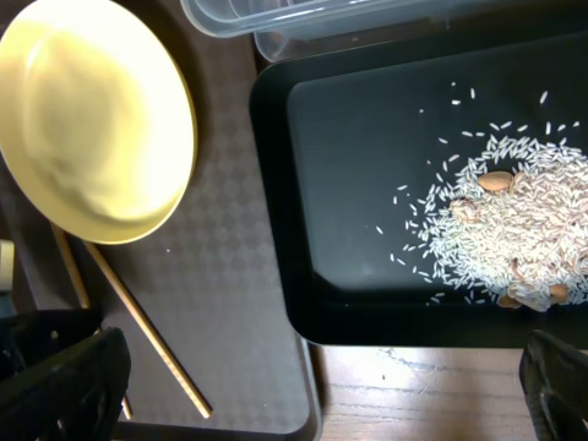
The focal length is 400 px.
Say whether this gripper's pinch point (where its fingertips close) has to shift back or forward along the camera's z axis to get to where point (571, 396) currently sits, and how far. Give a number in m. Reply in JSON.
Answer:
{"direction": "back", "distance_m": 0.021}

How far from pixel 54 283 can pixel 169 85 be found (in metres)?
0.233

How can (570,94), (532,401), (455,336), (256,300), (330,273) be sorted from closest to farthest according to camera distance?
(532,401), (570,94), (455,336), (330,273), (256,300)

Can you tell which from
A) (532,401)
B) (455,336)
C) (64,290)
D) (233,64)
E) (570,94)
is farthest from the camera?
(64,290)

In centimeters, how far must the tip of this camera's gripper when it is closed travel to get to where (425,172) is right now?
19.3

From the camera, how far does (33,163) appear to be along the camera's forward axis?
0.349 metres

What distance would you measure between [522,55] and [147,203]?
288 millimetres

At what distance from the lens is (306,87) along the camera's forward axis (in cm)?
26.7

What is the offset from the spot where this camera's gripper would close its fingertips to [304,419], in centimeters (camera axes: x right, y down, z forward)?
(0.4, 13.9, 25.0)

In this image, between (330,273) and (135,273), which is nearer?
(330,273)

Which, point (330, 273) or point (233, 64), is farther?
point (330, 273)

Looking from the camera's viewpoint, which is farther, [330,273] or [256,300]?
[256,300]

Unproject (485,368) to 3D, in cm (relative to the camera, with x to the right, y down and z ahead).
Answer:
(14.2, 10.9, 28.4)

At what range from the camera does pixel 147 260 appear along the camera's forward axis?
352mm

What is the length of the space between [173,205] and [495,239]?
0.234 meters

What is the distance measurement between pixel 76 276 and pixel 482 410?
36.9cm

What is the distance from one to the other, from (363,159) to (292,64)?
0.077m

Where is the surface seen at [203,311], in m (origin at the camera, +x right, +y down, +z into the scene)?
(-0.077, 0.079, 0.348)

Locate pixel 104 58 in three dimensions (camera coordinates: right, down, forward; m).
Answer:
(-0.143, -0.123, 0.309)

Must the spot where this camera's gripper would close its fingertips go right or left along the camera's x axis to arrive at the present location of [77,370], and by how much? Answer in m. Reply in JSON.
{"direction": "left", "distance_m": 0.048}

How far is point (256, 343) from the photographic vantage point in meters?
0.339

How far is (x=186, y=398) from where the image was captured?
38.2 cm

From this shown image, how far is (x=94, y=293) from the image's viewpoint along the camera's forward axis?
0.382 m

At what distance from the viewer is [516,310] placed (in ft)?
0.849

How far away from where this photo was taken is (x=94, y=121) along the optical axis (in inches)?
12.91

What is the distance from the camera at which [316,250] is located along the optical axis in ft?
0.986

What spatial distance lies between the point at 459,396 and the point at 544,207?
158mm
